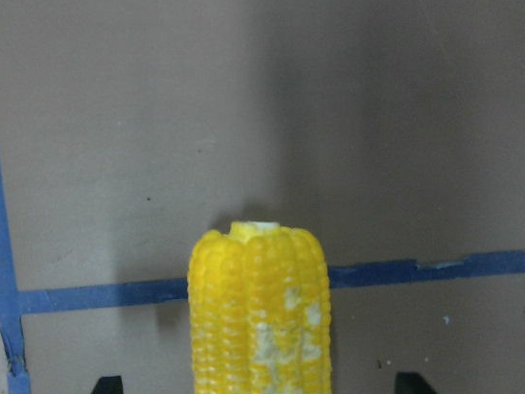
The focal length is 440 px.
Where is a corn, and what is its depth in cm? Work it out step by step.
Position in the image: (258, 277)
Edge pixels: (191, 339), (328, 337)
Apparent span = sqrt((328 - 191)^2 + (339 - 337)^2) = 137 px
Real span: about 4.7 cm
Distance from the camera = focal length * real span / apparent span = 440 * 4.7 / 137 = 15.1 cm
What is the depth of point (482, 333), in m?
0.189
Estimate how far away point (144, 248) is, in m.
0.187
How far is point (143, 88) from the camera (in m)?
0.181
